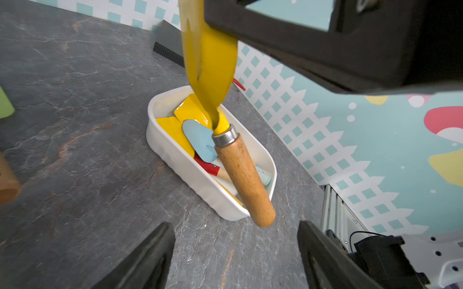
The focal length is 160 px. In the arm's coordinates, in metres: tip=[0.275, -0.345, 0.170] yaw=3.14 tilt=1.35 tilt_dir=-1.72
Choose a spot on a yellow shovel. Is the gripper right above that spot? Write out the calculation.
Yellow shovel: pixel (209, 47)
Going straight down, the gripper lands at: (155, 279)
Error right in the image ≈ -0.054 m (measured in the arm's xy plane; from this camera angle, the point appears right of the landing spot)
Error up in the image ≈ 0.050 m
Image right, in the arm's axes = (cos(yaw), sin(yaw)) = (cos(3.14), sin(3.14)) = (-1.000, 0.002)
Image up, in the arm's axes = (-sin(yaw), cos(yaw)) = (-0.002, -1.000)
Move = error right × image right + error up × image up = -0.054 × (-1.000, 0.002) + 0.050 × (-0.002, -1.000) = (0.054, -0.050) m
Target = tip + move = (0.275, -0.345) + (0.054, -0.050) = (0.329, -0.395) m
Distance to move = √(0.054² + (-0.050)²) = 0.074 m
Lined up (within 0.02 m)? 0.074 ≥ 0.02, so no
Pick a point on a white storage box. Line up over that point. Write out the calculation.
White storage box: pixel (164, 102)
Going straight down, the gripper lands at: (155, 279)
Error right in the image ≈ -0.074 m (measured in the arm's xy plane; from this camera angle, the point appears right of the landing spot)
Error up in the image ≈ 0.204 m
Image right, in the arm's axes = (cos(yaw), sin(yaw)) = (cos(3.14), sin(3.14)) = (-1.000, 0.002)
Image up, in the arm's axes = (-sin(yaw), cos(yaw)) = (-0.002, -1.000)
Move = error right × image right + error up × image up = -0.074 × (-1.000, 0.002) + 0.204 × (-0.002, -1.000) = (0.074, -0.204) m
Target = tip + move = (0.275, -0.345) + (0.074, -0.204) = (0.349, -0.549) m
Distance to move = √(0.074² + (-0.204)²) = 0.217 m
Lined up to begin with (within 0.02 m)? 0.217 ≥ 0.02, so no
